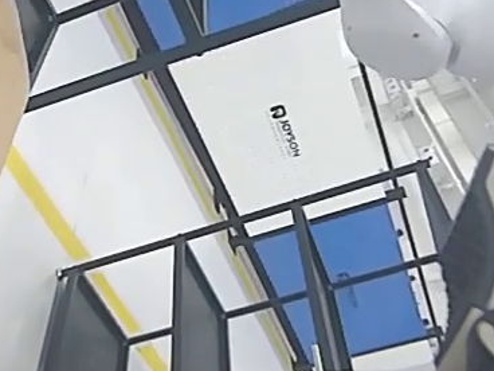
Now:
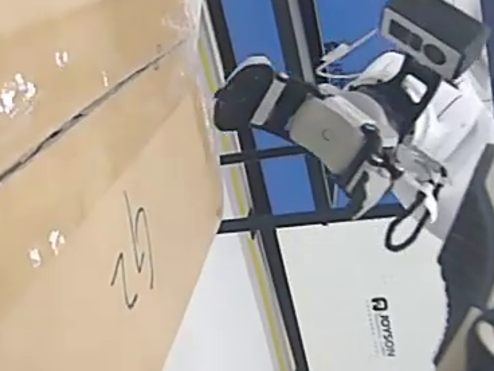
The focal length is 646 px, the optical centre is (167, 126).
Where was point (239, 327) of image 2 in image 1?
[150, 168]
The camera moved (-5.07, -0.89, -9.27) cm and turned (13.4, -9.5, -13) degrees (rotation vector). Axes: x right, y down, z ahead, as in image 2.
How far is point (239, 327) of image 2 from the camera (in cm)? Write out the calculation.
Same point in image 1: (150, 168)
Lens distortion: small
Without the rotation = (150, 168) rotated by (-13.4, 9.5, 13) degrees = (232, 332)
Parallax in x = 232 - 239 = -7 px, too small to triangulate
Estimated depth ≈ 298.4 cm
